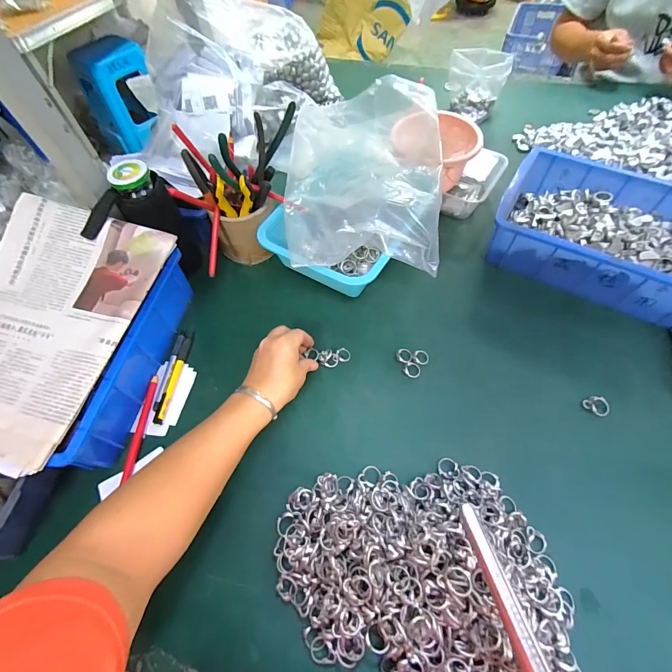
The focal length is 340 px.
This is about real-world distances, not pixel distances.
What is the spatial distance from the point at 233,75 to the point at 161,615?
0.717m

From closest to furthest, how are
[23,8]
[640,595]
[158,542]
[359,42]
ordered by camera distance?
1. [158,542]
2. [640,595]
3. [23,8]
4. [359,42]

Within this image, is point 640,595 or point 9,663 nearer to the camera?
point 9,663

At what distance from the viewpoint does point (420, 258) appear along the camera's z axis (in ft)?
1.502

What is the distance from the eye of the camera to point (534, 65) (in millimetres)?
1962

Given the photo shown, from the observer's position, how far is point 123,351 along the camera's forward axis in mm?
390

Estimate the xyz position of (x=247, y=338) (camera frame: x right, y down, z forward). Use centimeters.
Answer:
(-12.7, 0.4, 49.5)

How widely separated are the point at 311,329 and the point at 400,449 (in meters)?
0.204

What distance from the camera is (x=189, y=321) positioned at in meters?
0.507

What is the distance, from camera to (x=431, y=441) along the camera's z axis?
0.411m

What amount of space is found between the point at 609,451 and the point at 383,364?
0.931 ft

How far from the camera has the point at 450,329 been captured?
483mm

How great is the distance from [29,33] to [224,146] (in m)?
1.498

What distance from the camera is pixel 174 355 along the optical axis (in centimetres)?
47.2

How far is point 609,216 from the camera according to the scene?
20.17 inches

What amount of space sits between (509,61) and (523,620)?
87.4 centimetres

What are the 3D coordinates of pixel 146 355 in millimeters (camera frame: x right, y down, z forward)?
(-242, 25, 437)

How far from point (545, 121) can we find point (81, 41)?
7.044 ft

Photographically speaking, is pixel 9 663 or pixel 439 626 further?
pixel 439 626

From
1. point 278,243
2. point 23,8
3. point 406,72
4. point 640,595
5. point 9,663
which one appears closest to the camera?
point 9,663

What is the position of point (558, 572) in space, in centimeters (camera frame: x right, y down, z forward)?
(22.0, 23.4, 33.9)

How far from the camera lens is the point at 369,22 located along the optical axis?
82.20 inches

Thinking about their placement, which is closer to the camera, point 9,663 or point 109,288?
point 9,663
